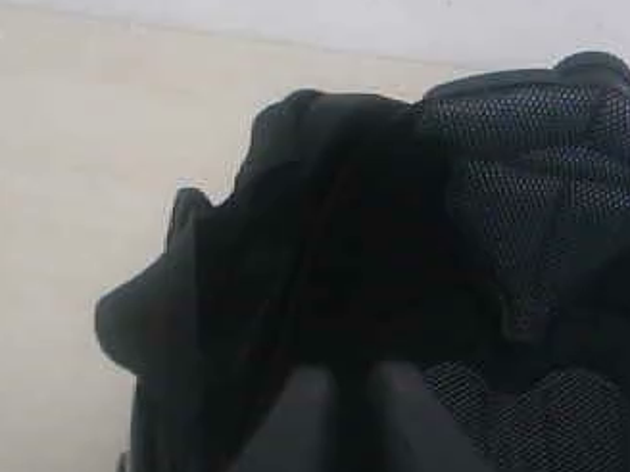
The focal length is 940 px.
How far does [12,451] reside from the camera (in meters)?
0.34

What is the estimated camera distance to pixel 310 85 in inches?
24.69

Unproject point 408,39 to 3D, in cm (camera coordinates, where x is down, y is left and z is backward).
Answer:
(-14.3, -6.8, -68.4)

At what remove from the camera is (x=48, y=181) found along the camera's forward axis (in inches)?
19.17

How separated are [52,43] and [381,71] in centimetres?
22.0

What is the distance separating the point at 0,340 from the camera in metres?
0.39

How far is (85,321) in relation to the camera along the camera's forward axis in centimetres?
40.4

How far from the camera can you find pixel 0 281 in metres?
0.42

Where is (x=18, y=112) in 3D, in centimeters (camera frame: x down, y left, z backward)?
(-6.9, 16.6, -53.9)

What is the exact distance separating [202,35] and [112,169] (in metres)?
0.20

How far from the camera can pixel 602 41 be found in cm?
68.6

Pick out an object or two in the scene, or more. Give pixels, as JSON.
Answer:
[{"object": "helmet", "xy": [573, 307]}]

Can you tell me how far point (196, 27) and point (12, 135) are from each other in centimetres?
19.8

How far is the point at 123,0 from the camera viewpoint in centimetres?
66.4

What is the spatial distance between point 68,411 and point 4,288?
8.0cm
